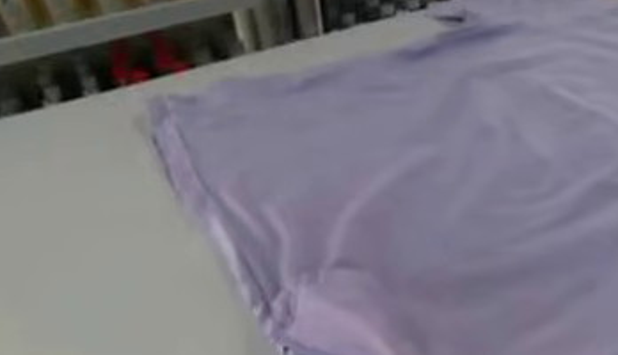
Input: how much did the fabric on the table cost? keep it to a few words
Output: can't tell from the photo
Input: Estimate depth: the cloth near (x=547, y=196). (in mm)
Output: 353
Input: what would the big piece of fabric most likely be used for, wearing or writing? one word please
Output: wearing
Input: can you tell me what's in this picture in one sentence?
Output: a light purple piece of fabric is spread out with some wrinkles on a white surface, with a blurry row of dark and red items behind it.
Input: I want to know how far pixel (x=519, y=323) is from the camera. (in mm)
Output: 268
